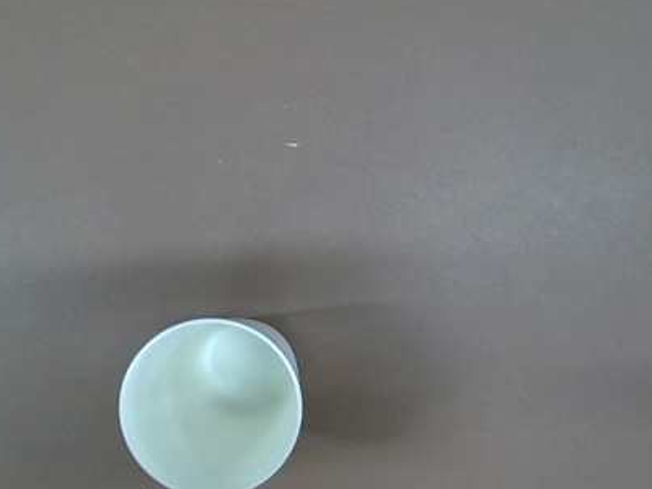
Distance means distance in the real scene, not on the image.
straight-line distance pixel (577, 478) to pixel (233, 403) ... 19.0 centimetres.
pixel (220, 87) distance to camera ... 34.1 centimetres.
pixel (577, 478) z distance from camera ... 32.5 centimetres.
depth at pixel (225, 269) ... 34.1 centimetres.
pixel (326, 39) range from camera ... 33.7 centimetres.
